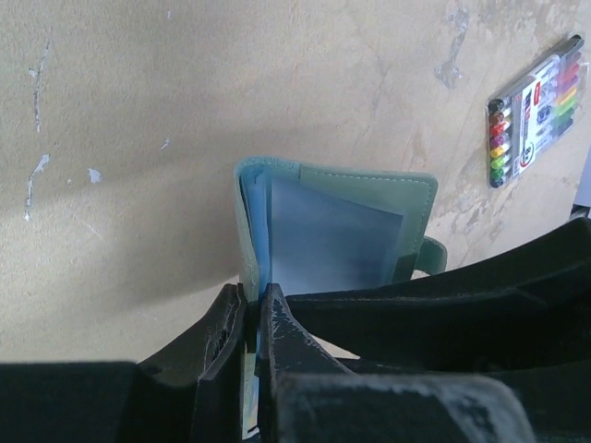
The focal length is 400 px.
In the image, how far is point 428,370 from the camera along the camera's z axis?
0.171m

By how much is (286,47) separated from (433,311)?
15.8 centimetres

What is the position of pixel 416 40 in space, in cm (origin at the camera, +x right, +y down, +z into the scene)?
(8.4, -12.6, 28.1)

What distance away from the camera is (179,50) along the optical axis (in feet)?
0.605

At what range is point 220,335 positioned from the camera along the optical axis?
0.091 meters

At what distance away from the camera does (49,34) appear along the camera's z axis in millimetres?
152

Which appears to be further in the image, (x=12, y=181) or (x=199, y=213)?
(x=199, y=213)

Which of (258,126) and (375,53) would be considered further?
(375,53)

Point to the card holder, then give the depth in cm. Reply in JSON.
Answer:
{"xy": [360, 188], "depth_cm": 17.2}

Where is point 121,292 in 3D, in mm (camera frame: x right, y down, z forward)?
(-93, 38, 206)

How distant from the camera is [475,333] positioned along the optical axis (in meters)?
0.154

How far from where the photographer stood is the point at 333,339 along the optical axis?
0.171m

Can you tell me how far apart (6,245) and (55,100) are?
6.7 centimetres

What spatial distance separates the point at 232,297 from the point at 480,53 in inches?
12.44

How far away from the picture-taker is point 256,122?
0.223 metres

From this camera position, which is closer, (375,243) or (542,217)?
(375,243)

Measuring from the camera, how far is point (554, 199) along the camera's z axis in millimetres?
549

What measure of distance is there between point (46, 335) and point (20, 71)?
0.123 meters
